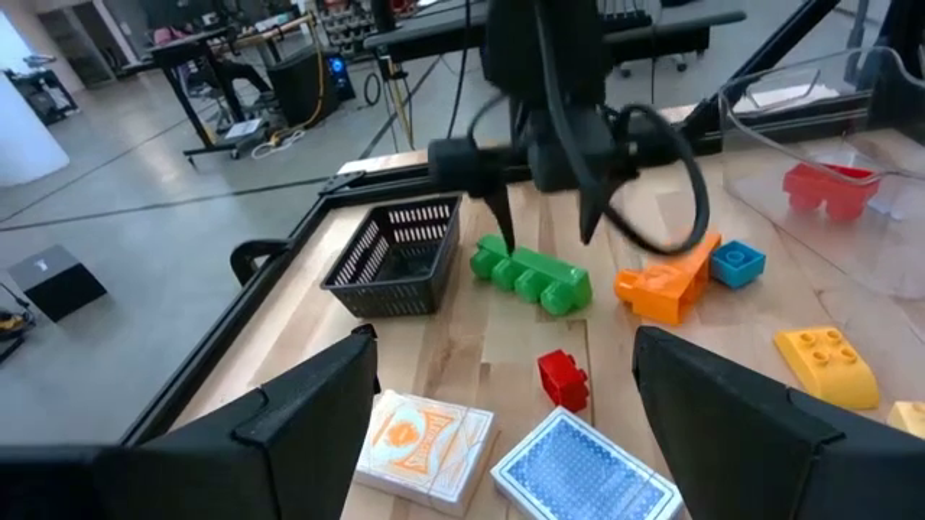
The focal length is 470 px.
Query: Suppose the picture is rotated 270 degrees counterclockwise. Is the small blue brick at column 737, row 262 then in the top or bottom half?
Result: bottom
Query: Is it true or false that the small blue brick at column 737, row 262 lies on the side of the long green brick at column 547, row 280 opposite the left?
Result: true
